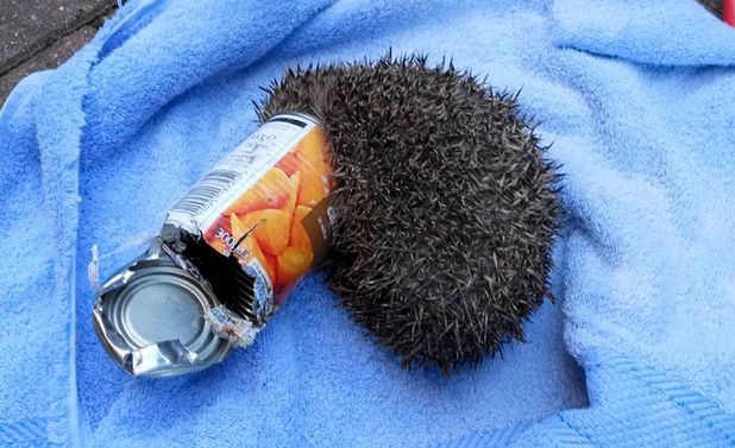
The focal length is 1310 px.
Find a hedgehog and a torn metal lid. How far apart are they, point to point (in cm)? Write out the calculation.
Hedgehog: pixel (431, 204), depth ≈ 64.4 cm
Torn metal lid: pixel (158, 317), depth ≈ 68.2 cm
Gap across the image ≈ 15.2 cm
Depth gap = 68.2 − 64.4 = 3.8 cm
Straight-line distance = √(gap across the image² + depth gap²) = √(15.2² + 3.8²) = 15.7 cm
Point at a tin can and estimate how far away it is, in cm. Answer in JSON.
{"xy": [224, 256], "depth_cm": 65.9}
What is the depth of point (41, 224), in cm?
76.9
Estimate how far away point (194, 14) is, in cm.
77.9
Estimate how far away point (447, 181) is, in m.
0.643
